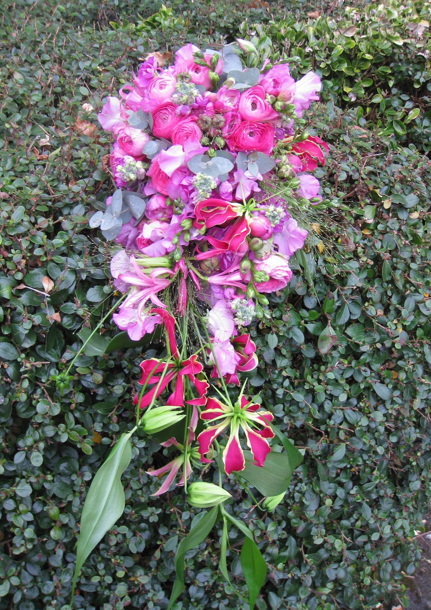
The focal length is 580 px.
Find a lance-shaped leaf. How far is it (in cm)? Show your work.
Pixel: (102, 503)
Edge pixels: (72, 599), (129, 433)
Apparent size = √((129 - 72)² + (599 - 433)²) = 176 px
Physical size ≈ 16.8 cm
Distance from the camera = focal length · physical size / apparent size = 580 · 16.8 / 176 = 55.4 cm
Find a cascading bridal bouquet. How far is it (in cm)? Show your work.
Pixel: (205, 275)
Edge pixels: (171, 604), (222, 48)
Apparent size = √((222 - 171)² + (604 - 48)²) = 558 px
Physical size ≈ 63.4 cm
Distance from the camera = focal length · physical size / apparent size = 580 · 63.4 / 558 = 65.9 cm
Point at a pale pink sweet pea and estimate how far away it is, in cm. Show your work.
Pixel: (221, 321)
Edge pixels: (220, 300), (221, 341)
Apparent size = √((221 - 220)² + (341 - 300)²) = 41 px
Physical size ≈ 4.7 cm
Distance from the camera = focal length · physical size / apparent size = 580 · 4.7 / 41 = 66.5 cm
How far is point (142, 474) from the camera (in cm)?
76.6
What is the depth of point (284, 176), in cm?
71.4
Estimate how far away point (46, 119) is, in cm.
89.0
